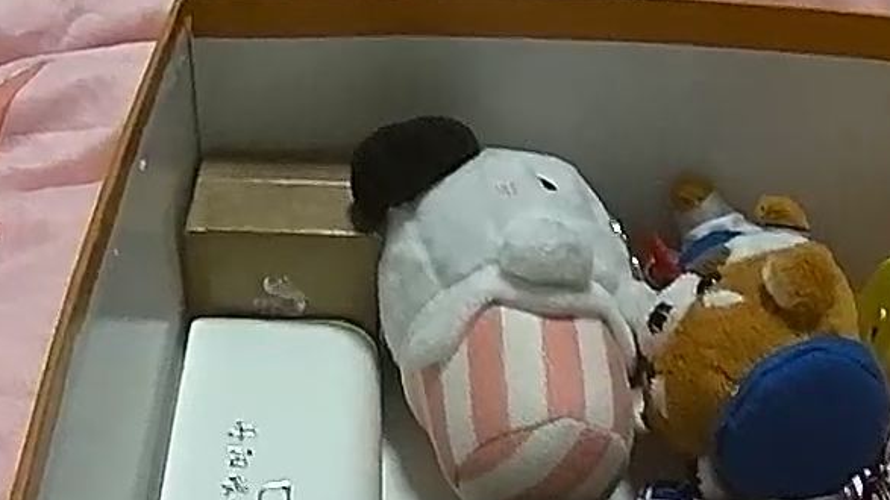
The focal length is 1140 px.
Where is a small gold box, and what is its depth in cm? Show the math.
Location: (270, 247)
Edge pixels: (278, 315), (285, 161)
Size in the image = sqrt((285 - 278)^2 + (315 - 161)^2) = 154 px
True size ≈ 4.8 cm
Distance from the camera = focal length * true size / size in the image = 1140 * 4.8 / 154 = 35.5 cm
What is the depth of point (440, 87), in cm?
34.4
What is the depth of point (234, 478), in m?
0.292
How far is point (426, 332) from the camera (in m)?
0.306
